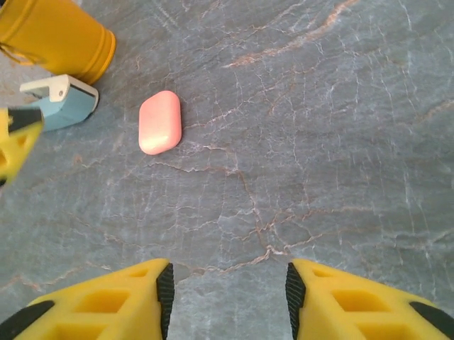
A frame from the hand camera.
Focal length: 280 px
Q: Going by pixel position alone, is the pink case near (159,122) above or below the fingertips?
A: In the photo, the pink case near (159,122) is above the fingertips.
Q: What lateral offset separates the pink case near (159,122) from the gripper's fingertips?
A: 2.5 inches to the left, approximately.
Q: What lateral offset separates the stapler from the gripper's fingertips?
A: 7.9 inches to the left, approximately.
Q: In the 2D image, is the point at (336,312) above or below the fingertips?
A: In the 2D image, the point at (336,312) is below the fingertips.
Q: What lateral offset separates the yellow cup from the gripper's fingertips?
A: 7.8 inches to the left, approximately.
